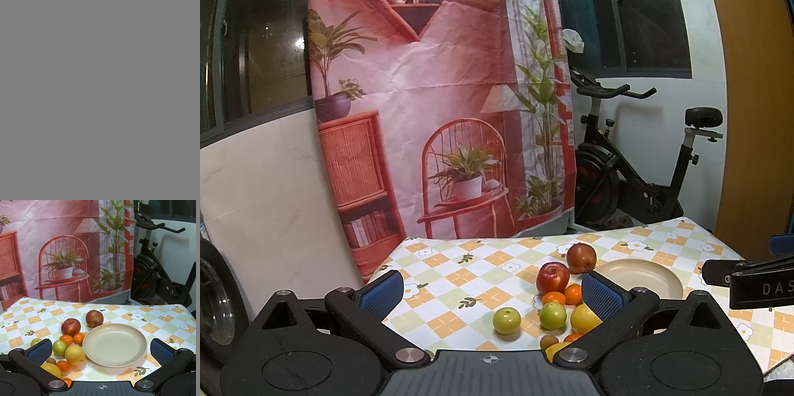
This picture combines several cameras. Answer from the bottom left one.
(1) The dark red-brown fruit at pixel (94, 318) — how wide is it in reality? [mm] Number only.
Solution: 66
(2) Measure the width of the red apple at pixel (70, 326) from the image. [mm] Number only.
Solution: 63
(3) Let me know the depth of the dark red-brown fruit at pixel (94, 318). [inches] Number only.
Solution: 20.8
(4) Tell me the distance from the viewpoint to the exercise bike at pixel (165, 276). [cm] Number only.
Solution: 126.7
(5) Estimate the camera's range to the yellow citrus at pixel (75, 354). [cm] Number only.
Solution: 37.5
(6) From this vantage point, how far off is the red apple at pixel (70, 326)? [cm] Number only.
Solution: 47.9
